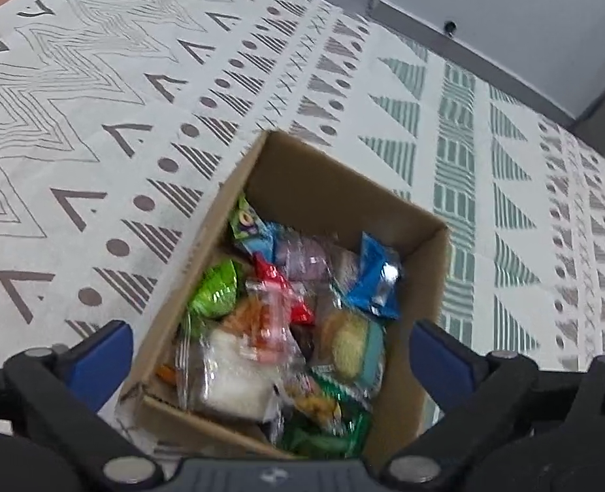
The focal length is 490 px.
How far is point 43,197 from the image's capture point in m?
0.336

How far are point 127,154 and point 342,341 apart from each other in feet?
0.765

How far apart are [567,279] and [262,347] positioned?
1.382 feet

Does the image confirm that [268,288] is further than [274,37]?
No

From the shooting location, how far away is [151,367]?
0.222 metres

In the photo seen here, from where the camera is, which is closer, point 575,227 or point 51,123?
point 51,123

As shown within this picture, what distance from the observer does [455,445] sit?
6.9 cm

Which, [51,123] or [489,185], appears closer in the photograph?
[51,123]

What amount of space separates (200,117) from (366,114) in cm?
19.9

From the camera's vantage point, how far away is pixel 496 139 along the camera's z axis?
0.612m

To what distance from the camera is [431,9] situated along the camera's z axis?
4.884 feet

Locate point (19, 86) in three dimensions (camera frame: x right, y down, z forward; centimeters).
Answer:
(-26.3, -14.5, 37.9)

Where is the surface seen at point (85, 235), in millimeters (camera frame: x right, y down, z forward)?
(-160, -6, 335)

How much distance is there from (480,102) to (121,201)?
0.517 m

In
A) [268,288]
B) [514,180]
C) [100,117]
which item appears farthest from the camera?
[514,180]

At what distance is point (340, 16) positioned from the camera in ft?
2.057

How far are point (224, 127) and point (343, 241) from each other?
16.2 centimetres

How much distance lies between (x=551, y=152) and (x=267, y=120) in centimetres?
44.6

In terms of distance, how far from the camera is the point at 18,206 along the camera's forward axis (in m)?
0.323

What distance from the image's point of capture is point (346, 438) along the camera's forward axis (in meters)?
0.297

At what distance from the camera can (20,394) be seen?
76 millimetres

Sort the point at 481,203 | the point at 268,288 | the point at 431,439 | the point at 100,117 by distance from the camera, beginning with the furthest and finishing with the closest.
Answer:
1. the point at 481,203
2. the point at 100,117
3. the point at 268,288
4. the point at 431,439

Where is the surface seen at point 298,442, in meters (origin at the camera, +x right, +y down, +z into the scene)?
(-0.001, 0.125, 0.291)
